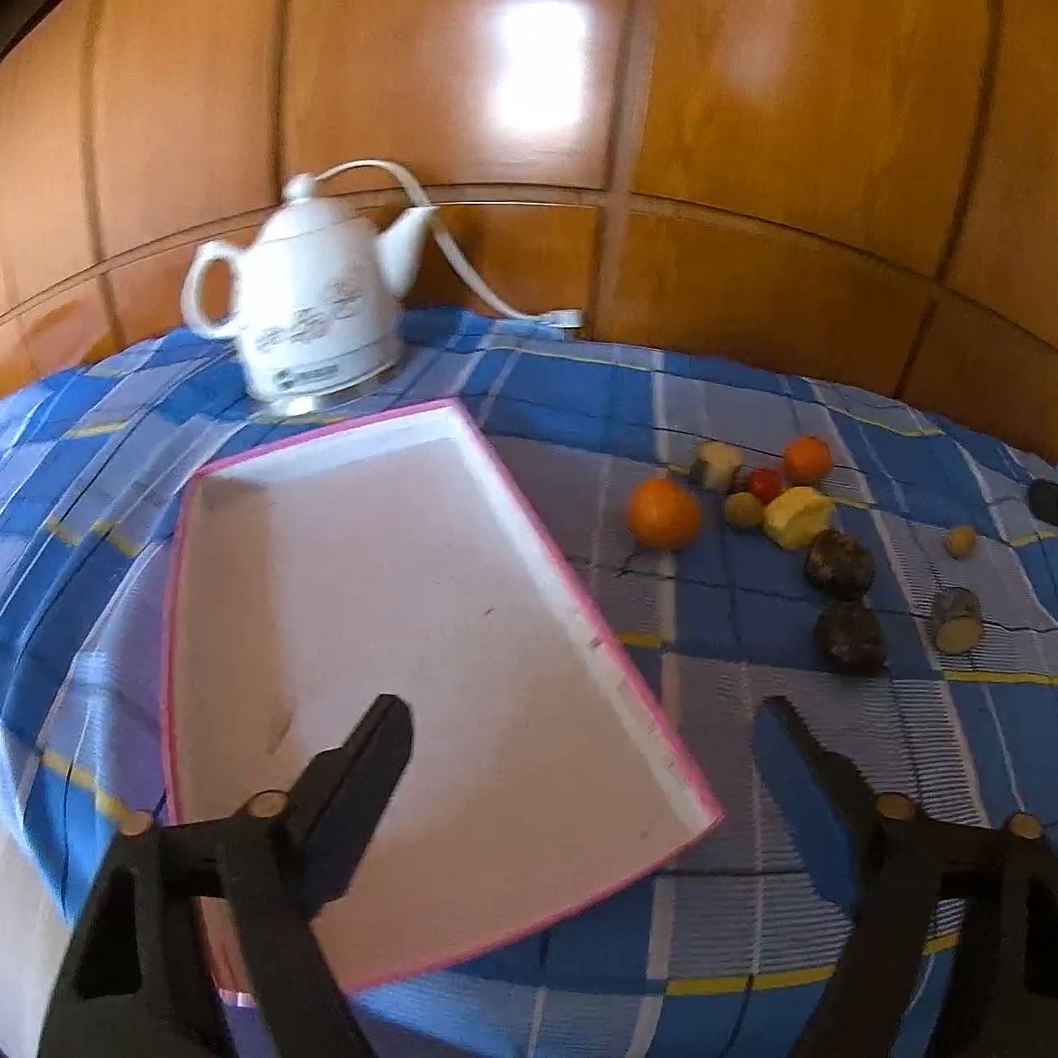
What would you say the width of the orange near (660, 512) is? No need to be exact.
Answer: around 40 millimeters
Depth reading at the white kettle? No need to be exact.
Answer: around 299 millimeters
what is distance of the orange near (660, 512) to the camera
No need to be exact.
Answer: around 265 millimeters
